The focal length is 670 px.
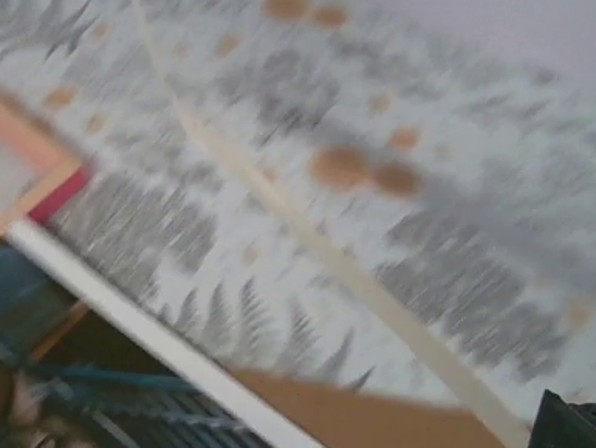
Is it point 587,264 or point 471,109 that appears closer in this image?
point 587,264

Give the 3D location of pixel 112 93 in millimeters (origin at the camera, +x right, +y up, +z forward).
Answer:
(-152, 106, 528)

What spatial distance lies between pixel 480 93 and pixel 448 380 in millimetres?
231

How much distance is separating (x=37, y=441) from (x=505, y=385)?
0.909 feet

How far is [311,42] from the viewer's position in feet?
1.830

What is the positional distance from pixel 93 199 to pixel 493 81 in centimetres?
31.6

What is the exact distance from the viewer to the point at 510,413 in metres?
0.397

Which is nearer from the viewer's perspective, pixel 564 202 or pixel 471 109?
pixel 564 202

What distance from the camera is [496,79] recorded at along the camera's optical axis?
0.536 metres

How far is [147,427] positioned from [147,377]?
3.1cm

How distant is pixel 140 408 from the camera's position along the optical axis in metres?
0.389

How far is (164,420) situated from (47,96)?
29.2cm

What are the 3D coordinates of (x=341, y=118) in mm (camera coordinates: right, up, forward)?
(31, 80, 514)

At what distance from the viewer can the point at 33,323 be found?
41.7cm

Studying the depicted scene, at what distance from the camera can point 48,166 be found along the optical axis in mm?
476

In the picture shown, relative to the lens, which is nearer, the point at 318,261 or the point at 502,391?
the point at 502,391

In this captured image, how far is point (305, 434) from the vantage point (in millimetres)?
385

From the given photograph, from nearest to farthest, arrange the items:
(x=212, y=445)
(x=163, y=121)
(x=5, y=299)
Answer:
1. (x=212, y=445)
2. (x=5, y=299)
3. (x=163, y=121)

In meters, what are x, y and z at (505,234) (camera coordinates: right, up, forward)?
(0.134, -0.007, 0.460)

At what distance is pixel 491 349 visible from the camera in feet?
1.369

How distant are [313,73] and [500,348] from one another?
25.3cm

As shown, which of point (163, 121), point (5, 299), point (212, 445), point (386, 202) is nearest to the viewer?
point (212, 445)

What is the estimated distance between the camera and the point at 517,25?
0.523m
